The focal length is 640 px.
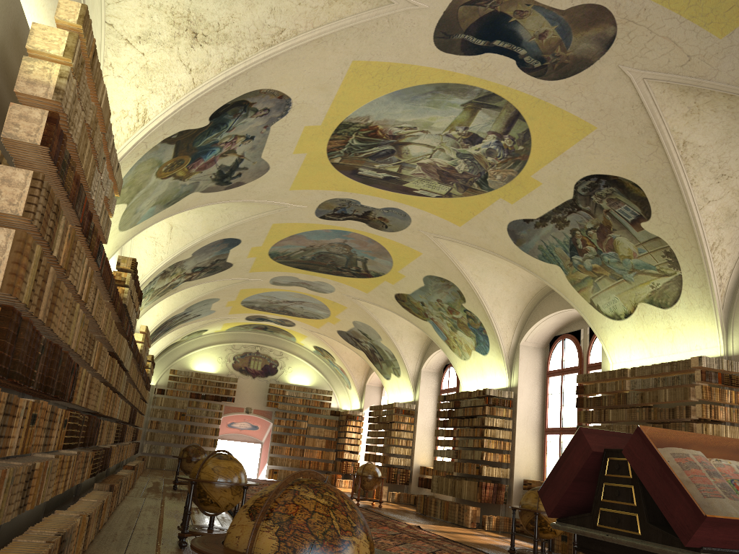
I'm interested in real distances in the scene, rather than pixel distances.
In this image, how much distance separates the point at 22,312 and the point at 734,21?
28.1 feet

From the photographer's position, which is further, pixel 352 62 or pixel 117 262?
pixel 117 262

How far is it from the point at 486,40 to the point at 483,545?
10.2 metres

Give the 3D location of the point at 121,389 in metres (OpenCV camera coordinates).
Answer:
(-5.65, 2.27, 14.59)

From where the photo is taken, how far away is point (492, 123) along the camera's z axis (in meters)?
11.3

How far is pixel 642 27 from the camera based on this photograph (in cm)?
843

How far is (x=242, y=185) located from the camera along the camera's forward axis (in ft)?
43.8

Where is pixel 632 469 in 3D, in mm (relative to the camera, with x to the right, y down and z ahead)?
(1907, 1307, 4640)

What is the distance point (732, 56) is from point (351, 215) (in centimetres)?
963

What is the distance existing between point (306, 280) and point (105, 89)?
17.0 meters

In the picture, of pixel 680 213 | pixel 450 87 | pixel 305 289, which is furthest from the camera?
pixel 305 289

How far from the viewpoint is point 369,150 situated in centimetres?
1271

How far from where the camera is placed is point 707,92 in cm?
911

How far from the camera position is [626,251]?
12738 millimetres

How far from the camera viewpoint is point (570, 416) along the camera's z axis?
17342mm

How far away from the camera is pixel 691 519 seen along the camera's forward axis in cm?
393

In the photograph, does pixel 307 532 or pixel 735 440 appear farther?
pixel 735 440

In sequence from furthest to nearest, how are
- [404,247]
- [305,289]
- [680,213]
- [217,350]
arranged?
[217,350], [305,289], [404,247], [680,213]

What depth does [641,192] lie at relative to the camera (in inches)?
448

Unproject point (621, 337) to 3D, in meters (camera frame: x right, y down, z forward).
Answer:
(5.55, 1.06, 14.07)

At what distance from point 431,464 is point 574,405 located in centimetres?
954

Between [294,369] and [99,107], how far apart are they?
95.4 ft

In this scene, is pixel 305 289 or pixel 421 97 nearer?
pixel 421 97
